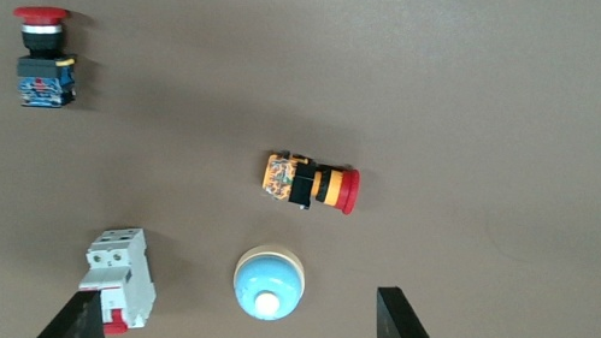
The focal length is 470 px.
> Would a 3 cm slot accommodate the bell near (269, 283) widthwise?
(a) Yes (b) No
(b)
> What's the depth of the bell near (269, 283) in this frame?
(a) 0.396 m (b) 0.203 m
(a)
